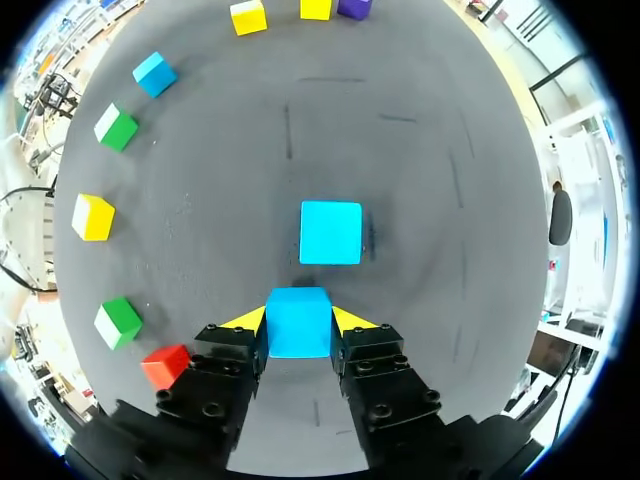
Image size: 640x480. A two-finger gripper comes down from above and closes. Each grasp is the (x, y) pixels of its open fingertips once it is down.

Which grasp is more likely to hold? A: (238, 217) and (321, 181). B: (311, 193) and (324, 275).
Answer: B

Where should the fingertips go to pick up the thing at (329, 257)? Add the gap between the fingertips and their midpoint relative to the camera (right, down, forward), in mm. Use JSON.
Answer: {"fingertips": [[281, 233], [369, 233]], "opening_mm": 52, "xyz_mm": [11, 0, 120]}

